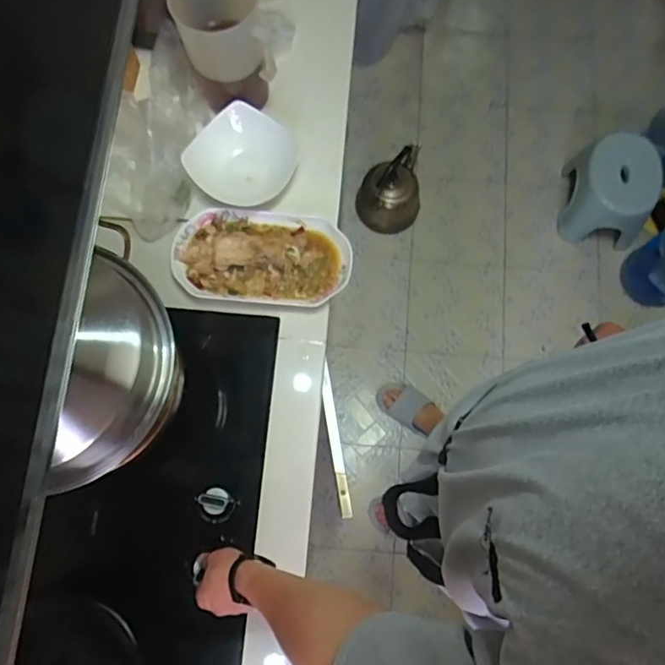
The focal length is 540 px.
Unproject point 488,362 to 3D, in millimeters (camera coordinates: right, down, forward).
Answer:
(505, 100, 1718)

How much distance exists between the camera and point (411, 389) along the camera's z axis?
1636 mm

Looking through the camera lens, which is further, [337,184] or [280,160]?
[337,184]

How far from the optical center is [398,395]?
1618 millimetres

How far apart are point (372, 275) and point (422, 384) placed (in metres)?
0.389

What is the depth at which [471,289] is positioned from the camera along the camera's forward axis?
178.8 cm

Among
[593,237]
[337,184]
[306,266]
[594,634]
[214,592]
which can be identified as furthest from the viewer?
[593,237]

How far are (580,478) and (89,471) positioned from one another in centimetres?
55.4

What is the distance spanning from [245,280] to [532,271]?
44.51 inches

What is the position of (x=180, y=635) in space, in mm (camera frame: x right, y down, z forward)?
(-232, 463, 791)

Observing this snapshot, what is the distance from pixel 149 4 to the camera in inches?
38.70

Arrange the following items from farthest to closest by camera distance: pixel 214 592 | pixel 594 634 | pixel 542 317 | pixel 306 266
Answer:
1. pixel 542 317
2. pixel 306 266
3. pixel 214 592
4. pixel 594 634

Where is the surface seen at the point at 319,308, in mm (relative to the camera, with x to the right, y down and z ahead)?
(-21, -39, 919)

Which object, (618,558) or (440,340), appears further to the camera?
(440,340)

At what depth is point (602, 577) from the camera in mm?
244

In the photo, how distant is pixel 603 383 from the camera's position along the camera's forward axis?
368mm

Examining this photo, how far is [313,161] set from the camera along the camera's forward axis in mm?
1106

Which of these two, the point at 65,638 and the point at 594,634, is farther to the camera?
the point at 65,638

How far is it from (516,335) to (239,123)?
3.543ft

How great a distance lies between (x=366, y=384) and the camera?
5.489ft

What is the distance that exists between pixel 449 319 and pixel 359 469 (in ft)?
1.852

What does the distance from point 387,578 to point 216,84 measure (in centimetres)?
130.9

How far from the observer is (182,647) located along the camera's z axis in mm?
782
